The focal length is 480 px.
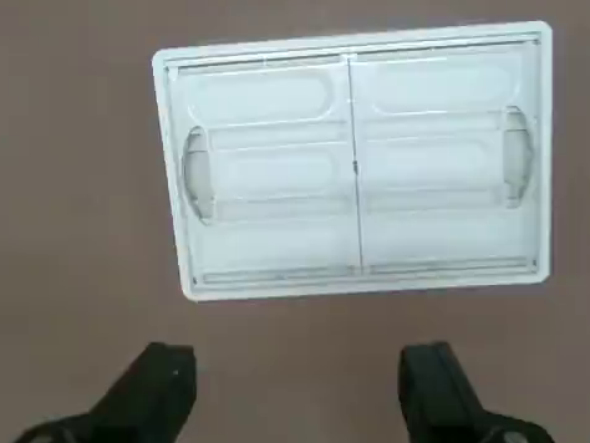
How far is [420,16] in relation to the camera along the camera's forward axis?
20.01 inches

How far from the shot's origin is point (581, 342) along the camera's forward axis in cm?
56.3

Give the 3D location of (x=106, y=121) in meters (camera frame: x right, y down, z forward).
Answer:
(-0.219, -0.117, 0.572)

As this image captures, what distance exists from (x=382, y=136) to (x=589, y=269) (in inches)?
11.58

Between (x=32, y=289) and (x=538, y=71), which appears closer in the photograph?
(x=538, y=71)

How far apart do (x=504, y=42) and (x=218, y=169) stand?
1.096 ft

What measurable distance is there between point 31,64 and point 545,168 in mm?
588

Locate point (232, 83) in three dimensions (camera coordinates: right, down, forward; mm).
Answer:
(-67, -148, 517)

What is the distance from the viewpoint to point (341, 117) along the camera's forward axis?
513mm

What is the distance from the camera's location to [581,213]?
20.85 inches

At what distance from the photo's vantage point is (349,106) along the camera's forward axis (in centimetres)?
51.0

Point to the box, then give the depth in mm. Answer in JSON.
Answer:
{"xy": [352, 161], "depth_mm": 523}

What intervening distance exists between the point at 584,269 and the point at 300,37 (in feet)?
1.394

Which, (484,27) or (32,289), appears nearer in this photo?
(484,27)

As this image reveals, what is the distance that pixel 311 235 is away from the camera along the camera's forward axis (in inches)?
21.54

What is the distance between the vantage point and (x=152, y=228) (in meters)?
0.595

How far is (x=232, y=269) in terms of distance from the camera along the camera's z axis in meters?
0.566
